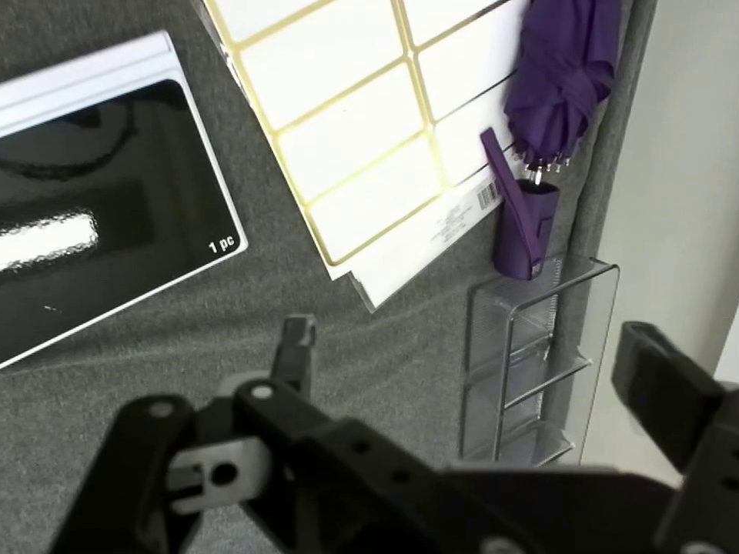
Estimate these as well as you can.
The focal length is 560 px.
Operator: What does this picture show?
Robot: A robot gripper's view of several household items, including sheets of blank labels, a folded umbrella and a clear plastic organizer, laid out on grey fabric.
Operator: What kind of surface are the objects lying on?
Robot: A dark grey fabric surface
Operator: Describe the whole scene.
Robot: Sheets of white labels with gold borders lie on grey fabric, next to a folded purple umbrella and a clear plastic holder with compartments. On the left is a flat, glossy black package with a white border, marked "1 pc". Dark gripper parts fill the bottom of the view, and a pale surface is visible on the right.
Operator: Between the purple umbrella at x=558, y=88 and the label sheets at x=347, y=108, what's the distance?
Robot: 14 cm
Operator: How far from the camera would you say the label sheets at x=347, y=108 is?
Robot: 34 cm
